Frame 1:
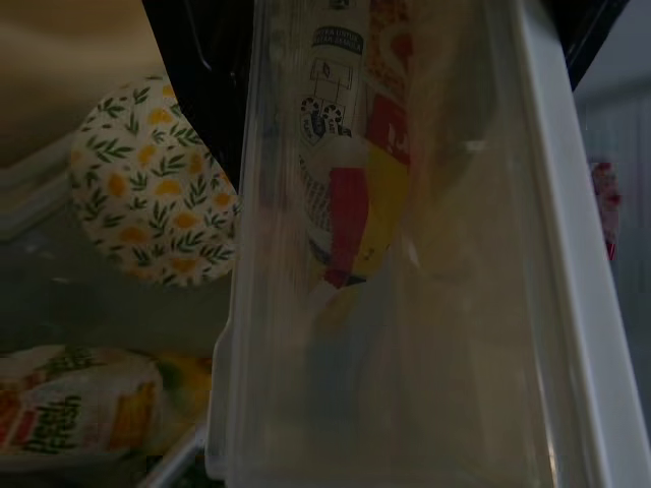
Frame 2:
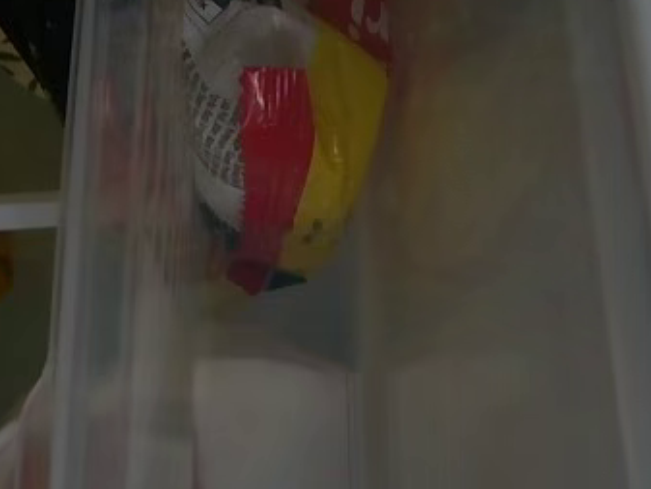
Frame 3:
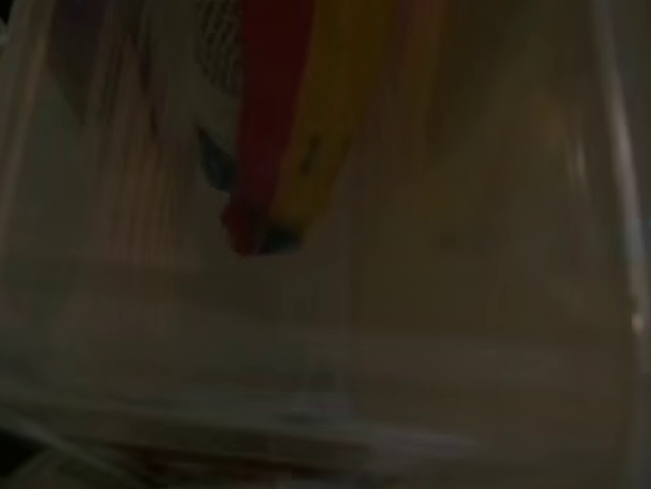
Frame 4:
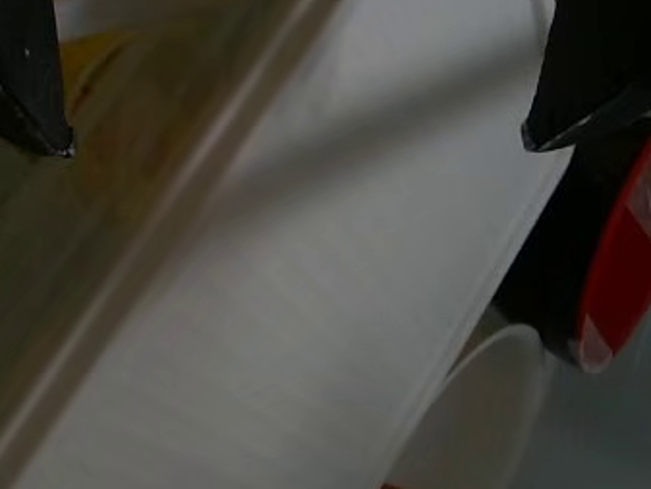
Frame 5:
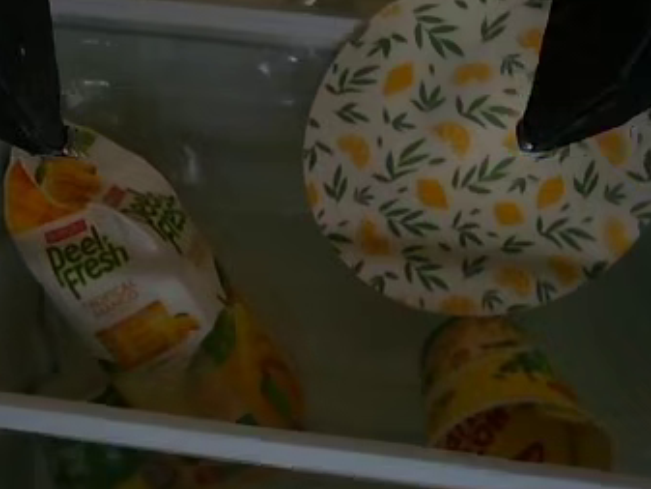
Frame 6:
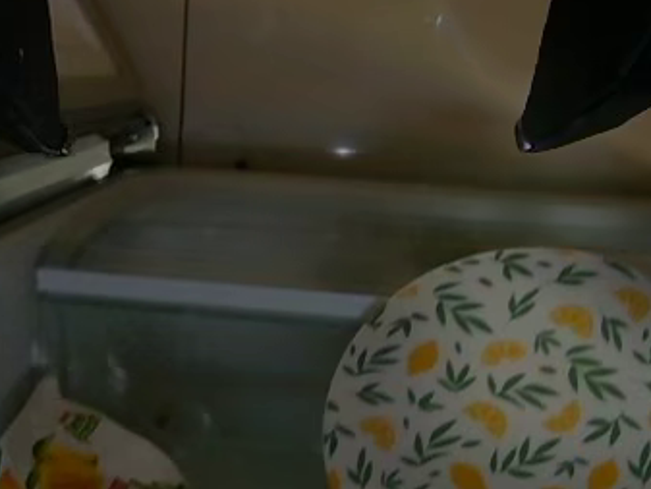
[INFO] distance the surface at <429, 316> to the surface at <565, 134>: 0.157 m
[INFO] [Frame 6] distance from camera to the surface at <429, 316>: 0.255 m
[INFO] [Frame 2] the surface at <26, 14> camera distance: 0.066 m
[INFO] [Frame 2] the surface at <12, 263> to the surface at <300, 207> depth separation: 0.186 m
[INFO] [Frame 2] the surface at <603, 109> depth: 0.064 m
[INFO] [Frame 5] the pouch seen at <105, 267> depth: 0.243 m
